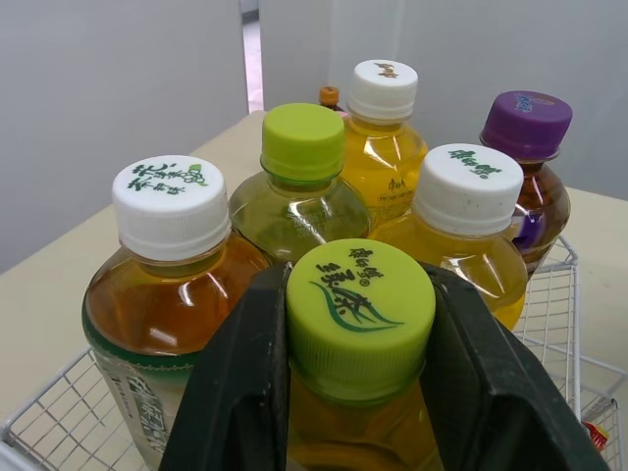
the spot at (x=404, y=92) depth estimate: 0.173 metres
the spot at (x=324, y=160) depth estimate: 0.135 metres
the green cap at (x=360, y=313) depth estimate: 0.074 metres
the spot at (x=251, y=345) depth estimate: 0.063 metres
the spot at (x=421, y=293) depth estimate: 0.078 metres
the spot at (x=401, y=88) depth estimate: 0.171 metres
